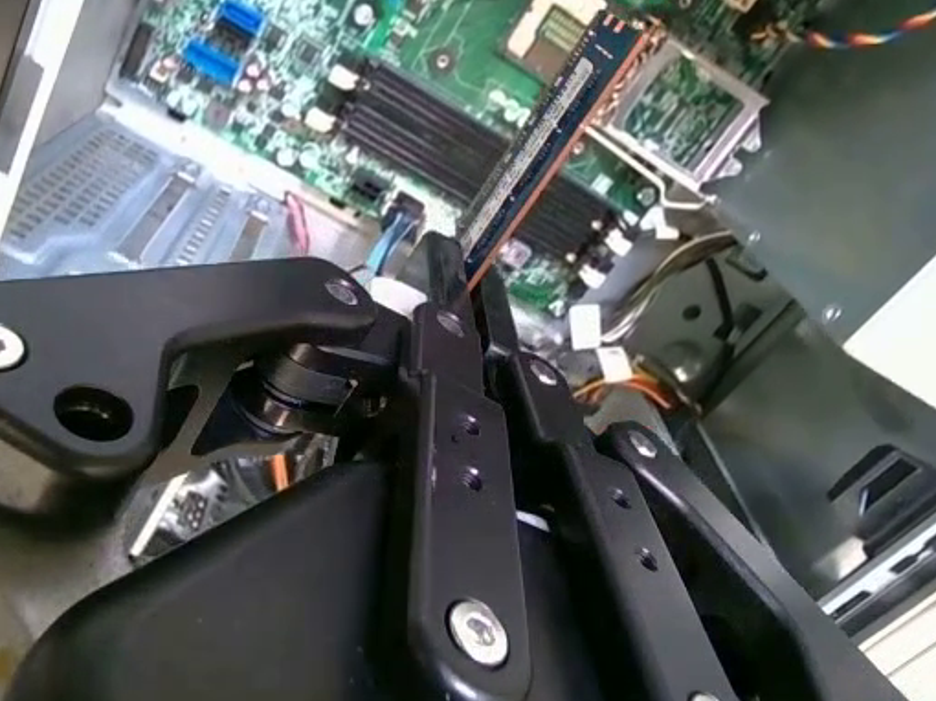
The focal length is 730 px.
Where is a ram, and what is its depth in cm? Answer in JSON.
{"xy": [553, 145], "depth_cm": 13.8}
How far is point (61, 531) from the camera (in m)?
0.068
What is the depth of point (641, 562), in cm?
8.3
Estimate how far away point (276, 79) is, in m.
0.319
